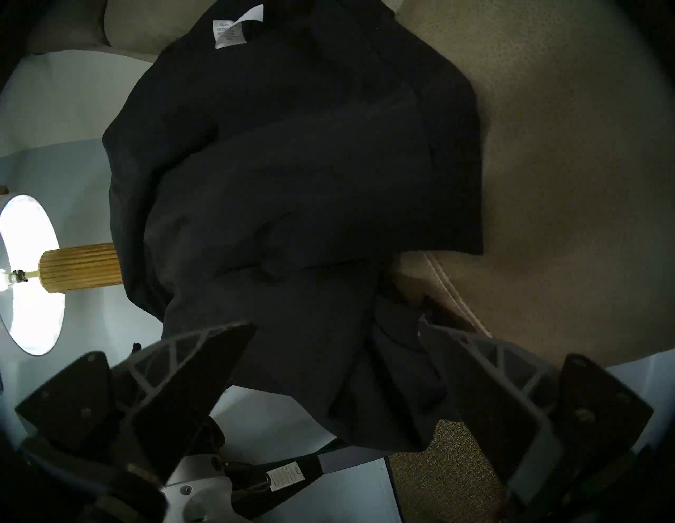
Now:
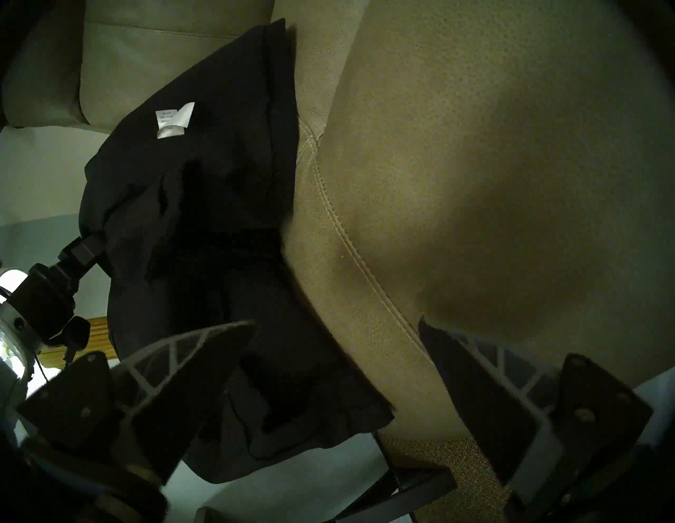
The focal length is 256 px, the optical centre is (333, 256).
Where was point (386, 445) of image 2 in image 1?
hidden
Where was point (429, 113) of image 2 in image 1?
[499, 56]
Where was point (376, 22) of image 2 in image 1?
out of view
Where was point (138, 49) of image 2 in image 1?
out of view
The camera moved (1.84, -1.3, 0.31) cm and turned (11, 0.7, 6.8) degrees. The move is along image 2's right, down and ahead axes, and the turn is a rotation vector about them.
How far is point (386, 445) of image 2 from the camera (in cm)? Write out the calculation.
Match in image 1: hidden, so can't triangulate
Estimated depth: about 98.9 cm
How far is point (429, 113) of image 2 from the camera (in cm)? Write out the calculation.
Match in image 1: (499, 56)
Lens distortion: too large to triangulate
Estimated depth: about 9.8 cm
